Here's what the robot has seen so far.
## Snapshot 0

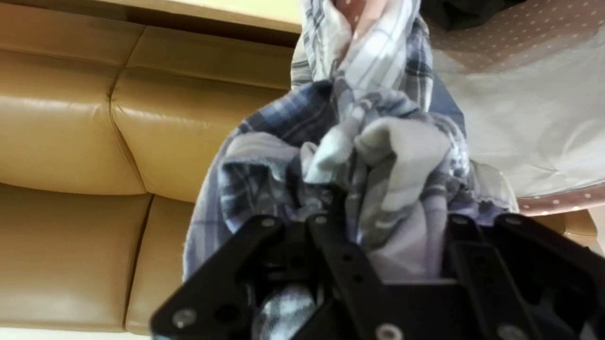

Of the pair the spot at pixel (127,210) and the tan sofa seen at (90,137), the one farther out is the spot at pixel (127,210).
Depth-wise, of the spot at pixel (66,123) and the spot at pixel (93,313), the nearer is the spot at pixel (66,123).
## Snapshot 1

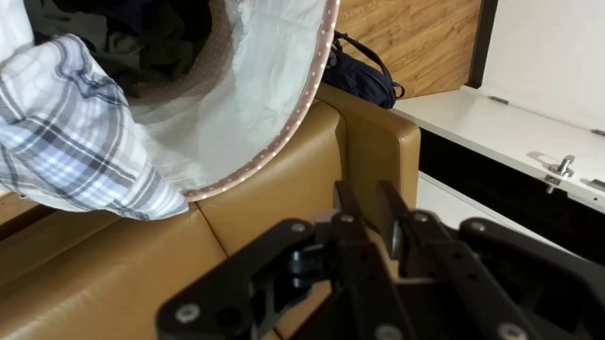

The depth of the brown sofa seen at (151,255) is 92.1 cm.
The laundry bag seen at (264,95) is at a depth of 47.7 cm.
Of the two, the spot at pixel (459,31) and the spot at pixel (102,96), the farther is the spot at pixel (459,31).
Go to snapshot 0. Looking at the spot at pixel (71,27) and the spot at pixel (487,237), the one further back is the spot at pixel (71,27).
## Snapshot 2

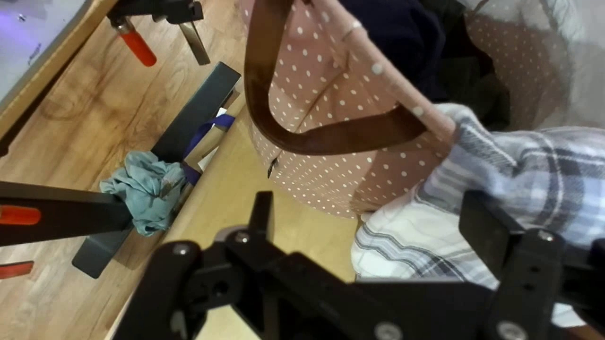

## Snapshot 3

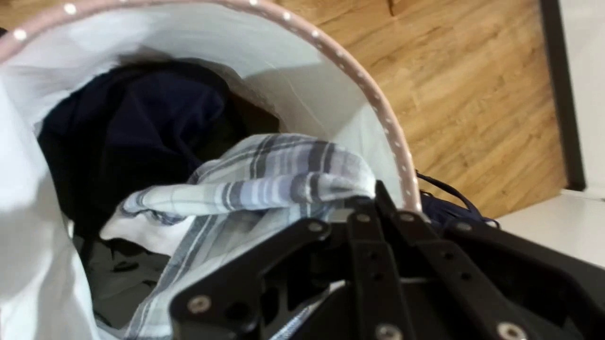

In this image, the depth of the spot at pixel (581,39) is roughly 182.1 cm.
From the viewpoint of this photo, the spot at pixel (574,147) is 207.5 cm away.
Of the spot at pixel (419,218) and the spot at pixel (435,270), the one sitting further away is the spot at pixel (419,218).
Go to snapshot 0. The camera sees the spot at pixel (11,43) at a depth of 81.5 cm.
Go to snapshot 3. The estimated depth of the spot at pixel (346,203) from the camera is 15.2 cm.
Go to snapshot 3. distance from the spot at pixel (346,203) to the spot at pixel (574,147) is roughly 250.4 cm
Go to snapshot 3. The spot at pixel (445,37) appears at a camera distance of 158.8 cm.
